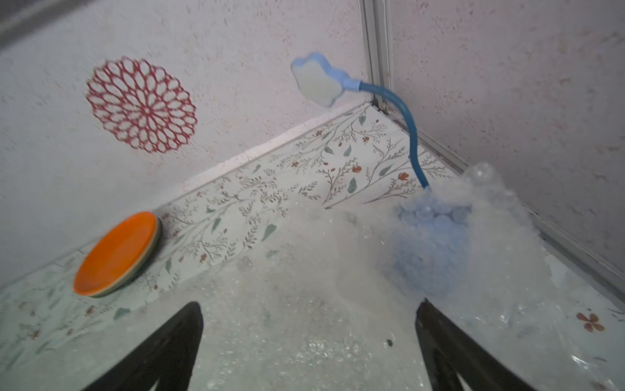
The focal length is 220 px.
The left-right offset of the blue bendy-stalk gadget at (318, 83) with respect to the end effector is 6 millimetres to the right.
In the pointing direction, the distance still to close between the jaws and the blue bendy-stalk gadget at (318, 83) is 150 millimetres.
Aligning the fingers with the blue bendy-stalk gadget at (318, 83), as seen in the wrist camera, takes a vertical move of 82 millimetres up.
